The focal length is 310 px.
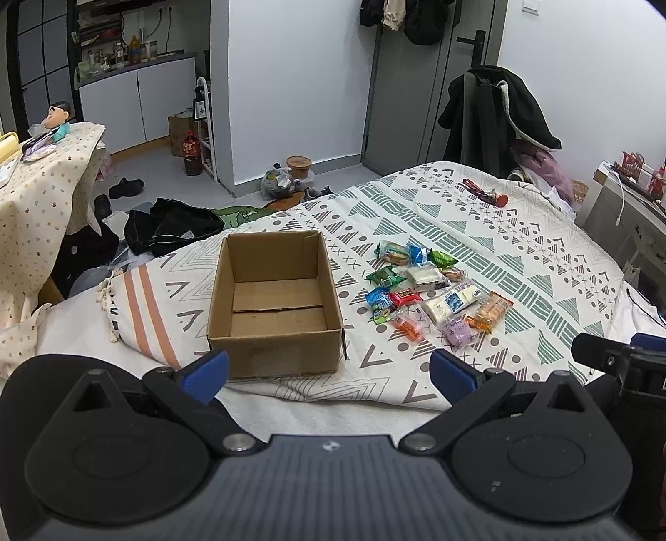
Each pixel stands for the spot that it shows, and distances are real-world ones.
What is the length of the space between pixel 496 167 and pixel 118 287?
3.583 ft

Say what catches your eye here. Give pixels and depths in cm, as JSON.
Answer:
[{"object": "patterned blanket", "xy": [479, 233], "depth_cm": 66.6}]

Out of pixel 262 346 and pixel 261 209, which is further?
pixel 261 209

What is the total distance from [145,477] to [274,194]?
1.58m

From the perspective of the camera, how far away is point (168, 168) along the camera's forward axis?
1807 mm

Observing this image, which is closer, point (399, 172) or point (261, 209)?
point (399, 172)

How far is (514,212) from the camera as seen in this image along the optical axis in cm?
76.3

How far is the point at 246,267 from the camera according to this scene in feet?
1.62

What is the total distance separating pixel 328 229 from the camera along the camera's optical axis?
64.0 centimetres

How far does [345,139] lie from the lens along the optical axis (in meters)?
1.81

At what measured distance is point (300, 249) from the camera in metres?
0.49

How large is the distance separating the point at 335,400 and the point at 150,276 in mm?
389

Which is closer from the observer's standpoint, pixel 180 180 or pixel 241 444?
pixel 241 444

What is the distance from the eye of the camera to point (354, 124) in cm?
177.8

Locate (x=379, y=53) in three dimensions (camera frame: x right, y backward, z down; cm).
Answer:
(29.0, -148.0, -133.6)

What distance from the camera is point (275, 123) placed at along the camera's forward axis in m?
1.46

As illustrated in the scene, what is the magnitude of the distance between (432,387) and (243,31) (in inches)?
59.06

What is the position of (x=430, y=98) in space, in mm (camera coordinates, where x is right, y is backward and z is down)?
(533, -1396, -953)
